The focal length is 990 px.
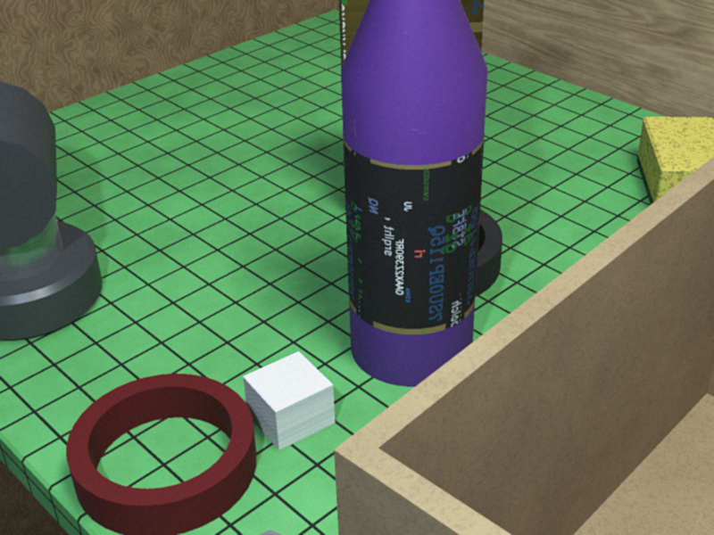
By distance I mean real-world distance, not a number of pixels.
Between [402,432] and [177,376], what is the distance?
271 millimetres

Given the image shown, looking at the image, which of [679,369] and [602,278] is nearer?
[602,278]

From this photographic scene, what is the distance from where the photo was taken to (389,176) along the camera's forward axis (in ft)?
1.668

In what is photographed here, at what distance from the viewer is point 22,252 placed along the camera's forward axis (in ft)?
2.031

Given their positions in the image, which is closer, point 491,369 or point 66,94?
point 491,369

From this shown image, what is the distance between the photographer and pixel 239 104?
2.983 feet

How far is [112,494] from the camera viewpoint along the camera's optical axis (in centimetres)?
49.3

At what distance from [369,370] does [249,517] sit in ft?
0.411

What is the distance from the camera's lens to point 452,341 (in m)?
0.577

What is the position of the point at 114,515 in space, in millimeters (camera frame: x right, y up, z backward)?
(-121, -124, -495)

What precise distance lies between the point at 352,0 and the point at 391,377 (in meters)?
0.250

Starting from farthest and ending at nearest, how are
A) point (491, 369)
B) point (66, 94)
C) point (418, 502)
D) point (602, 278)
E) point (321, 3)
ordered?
point (321, 3) > point (66, 94) > point (602, 278) > point (491, 369) > point (418, 502)

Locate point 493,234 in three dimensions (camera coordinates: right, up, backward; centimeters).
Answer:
(9.3, 2.3, -67.8)

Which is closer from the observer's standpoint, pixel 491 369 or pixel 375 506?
pixel 375 506

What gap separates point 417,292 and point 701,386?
17.0 cm

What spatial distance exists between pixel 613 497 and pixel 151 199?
43.0cm

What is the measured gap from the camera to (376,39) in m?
0.483

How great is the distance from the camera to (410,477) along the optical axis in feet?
0.991

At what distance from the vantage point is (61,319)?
63.4 centimetres

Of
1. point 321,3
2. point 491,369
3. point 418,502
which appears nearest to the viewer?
point 418,502

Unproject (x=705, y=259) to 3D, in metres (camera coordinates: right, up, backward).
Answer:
(0.169, 0.004, -0.479)

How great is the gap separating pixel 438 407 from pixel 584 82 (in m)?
0.831

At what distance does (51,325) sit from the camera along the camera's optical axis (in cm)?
63.2
